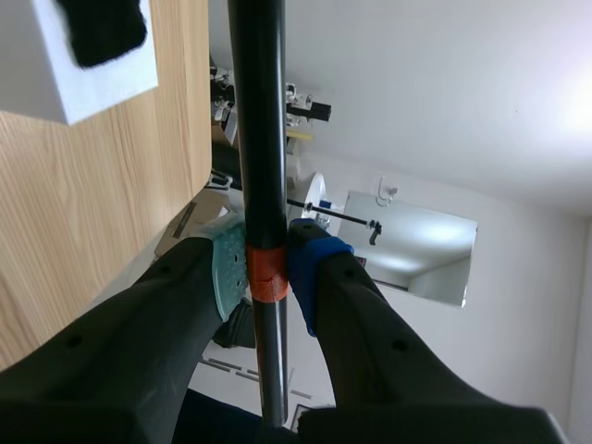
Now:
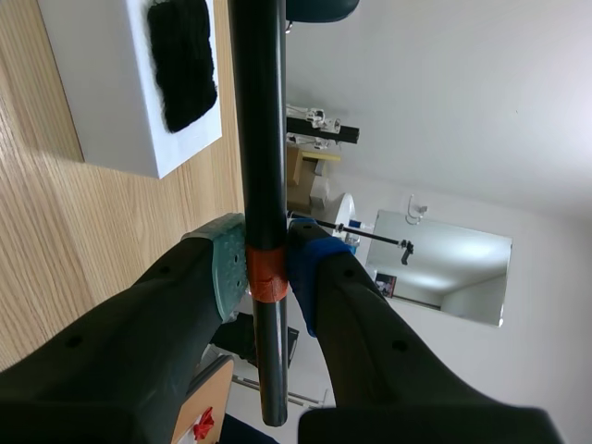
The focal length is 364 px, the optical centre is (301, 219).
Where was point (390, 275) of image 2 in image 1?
[360, 257]
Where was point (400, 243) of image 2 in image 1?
[368, 224]
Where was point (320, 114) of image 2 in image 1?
[291, 88]
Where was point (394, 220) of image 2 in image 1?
[364, 201]
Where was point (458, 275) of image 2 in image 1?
[425, 257]
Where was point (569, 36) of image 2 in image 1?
[542, 17]
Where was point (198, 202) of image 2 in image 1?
[141, 166]
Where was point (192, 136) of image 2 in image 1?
[115, 79]
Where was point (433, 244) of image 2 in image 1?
[402, 226]
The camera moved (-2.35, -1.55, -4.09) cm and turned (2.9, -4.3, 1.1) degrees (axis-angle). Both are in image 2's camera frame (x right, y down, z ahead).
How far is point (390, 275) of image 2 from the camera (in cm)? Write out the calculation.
Match in image 1: (360, 257)
Lens distortion: small
Without the rotation = (360, 257) rotated by (-2.9, 4.3, -1.1) degrees = (390, 275)
Parallax in x = 390 - 390 = 0 px, too small to triangulate
Depth by eye ≈ 254.3 cm
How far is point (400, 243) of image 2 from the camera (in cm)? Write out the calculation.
Match in image 1: (368, 224)
Lens distortion: small
Without the rotation = (368, 224) rotated by (-2.9, 4.3, -1.1) degrees = (397, 241)
Parallax in x = 397 - 400 = -3 px, too small to triangulate
Depth by eye ≈ 158.4 cm
